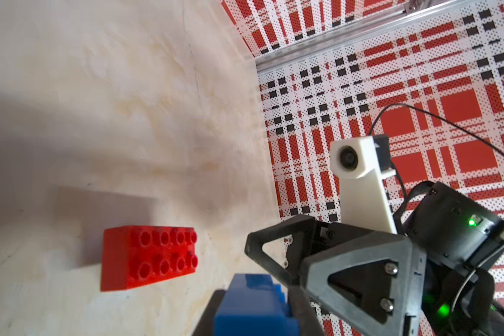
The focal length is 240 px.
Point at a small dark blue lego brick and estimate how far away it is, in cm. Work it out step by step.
Location: (255, 326)
Edges: (214, 327), (298, 327)
Apparent size = 298 - 214 = 84 px
Physical size ≈ 2.4 cm
Distance from the camera = focal length × physical size / apparent size = 240 × 2.4 / 84 = 6.9 cm
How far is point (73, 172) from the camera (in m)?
0.148
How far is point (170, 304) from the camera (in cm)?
20.4
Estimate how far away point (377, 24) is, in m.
0.636
